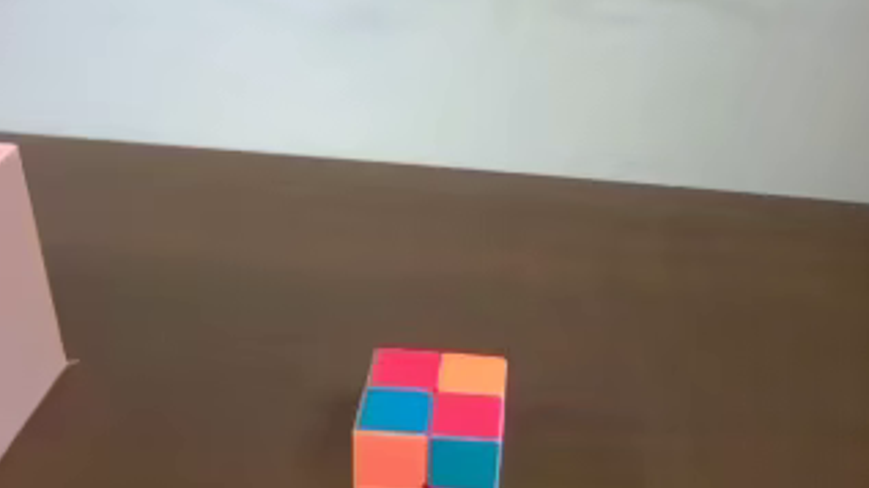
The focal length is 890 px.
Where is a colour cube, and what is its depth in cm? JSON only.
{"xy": [429, 429], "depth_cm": 30.6}
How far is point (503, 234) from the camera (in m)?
0.544
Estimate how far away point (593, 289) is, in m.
0.498
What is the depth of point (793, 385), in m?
0.437
